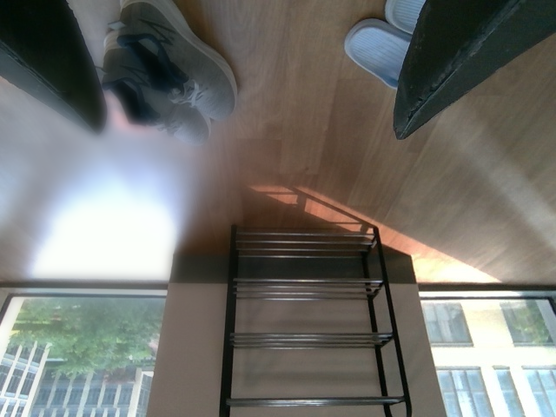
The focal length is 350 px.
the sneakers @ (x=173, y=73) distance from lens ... 54.1cm.
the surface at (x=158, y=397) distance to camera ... 103.3cm.
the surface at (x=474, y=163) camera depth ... 88.9cm.
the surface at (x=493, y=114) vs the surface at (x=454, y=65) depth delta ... 68.9cm.
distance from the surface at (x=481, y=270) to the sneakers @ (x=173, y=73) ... 149.7cm.
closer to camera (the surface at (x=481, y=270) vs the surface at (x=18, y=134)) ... The surface at (x=18, y=134).
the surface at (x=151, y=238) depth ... 121.8cm.
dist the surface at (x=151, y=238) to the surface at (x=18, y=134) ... 53.3cm.
